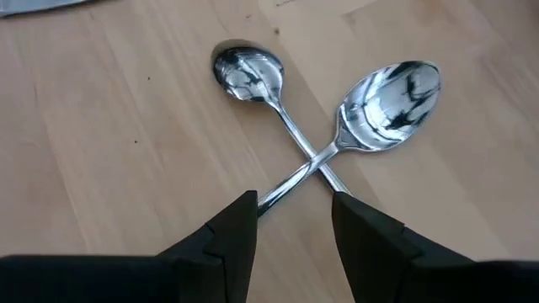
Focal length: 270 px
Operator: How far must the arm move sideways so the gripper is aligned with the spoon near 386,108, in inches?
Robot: right: 2.1
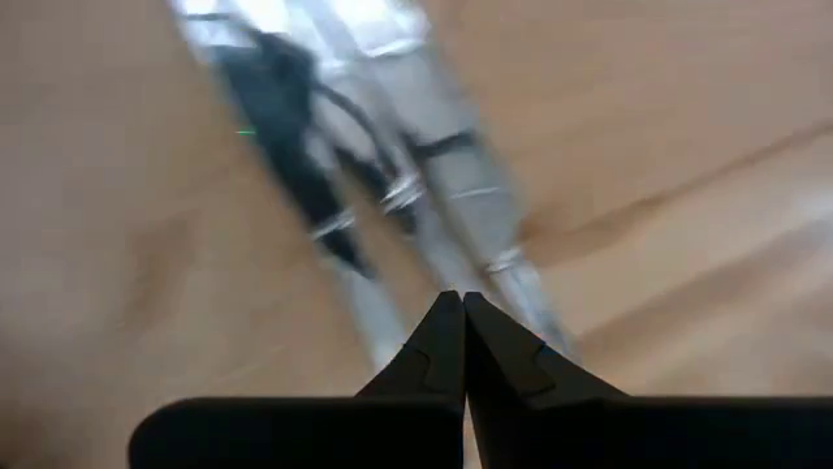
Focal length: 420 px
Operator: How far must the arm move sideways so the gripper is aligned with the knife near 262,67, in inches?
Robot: left: 1.9
